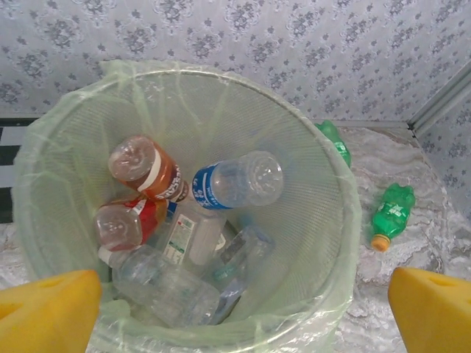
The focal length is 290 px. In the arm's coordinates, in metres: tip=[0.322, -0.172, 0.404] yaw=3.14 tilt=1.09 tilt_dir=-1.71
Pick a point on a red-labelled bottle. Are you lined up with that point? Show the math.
Red-labelled bottle: pixel (129, 221)
Where the gripper would land if lowered straight down: (198, 332)
Error right in the image ≈ -0.075 m
Error up in the image ≈ 0.125 m
Image right, in the arm's axes = (cos(yaw), sin(yaw)) = (cos(3.14), sin(3.14)) = (-1.000, 0.002)
Image up, in the arm's axes = (-sin(yaw), cos(yaw)) = (-0.002, -1.000)
Move = error right * image right + error up * image up = -0.075 * (-1.000, 0.002) + 0.125 * (-0.002, -1.000) = (0.075, -0.125) m
Goal = tip + move = (0.322, -0.172) + (0.075, -0.125) = (0.397, -0.297) m
Length of the move = sqrt(0.075^2 + (-0.125)^2) = 0.146 m
Lined up (within 0.02 m)? 0.146 >= 0.02, so no
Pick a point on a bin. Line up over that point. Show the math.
Bin: pixel (335, 221)
Where the gripper would land if lowered straight down: (198, 332)
Error right in the image ≈ 0.112 m
Error up in the image ≈ 0.090 m
Image right, in the arm's axes = (cos(yaw), sin(yaw)) = (cos(3.14), sin(3.14)) = (-1.000, 0.002)
Image up, in the arm's axes = (-sin(yaw), cos(yaw)) = (-0.002, -1.000)
Move = error right * image right + error up * image up = 0.112 * (-1.000, 0.002) + 0.090 * (-0.002, -1.000) = (-0.112, -0.090) m
Goal = tip + move = (0.322, -0.172) + (-0.112, -0.090) = (0.210, -0.262) m
Length of the move = sqrt((-0.112)^2 + (-0.090)^2) = 0.144 m
Already lined up (within 0.02 m)? 0.144 >= 0.02, so no
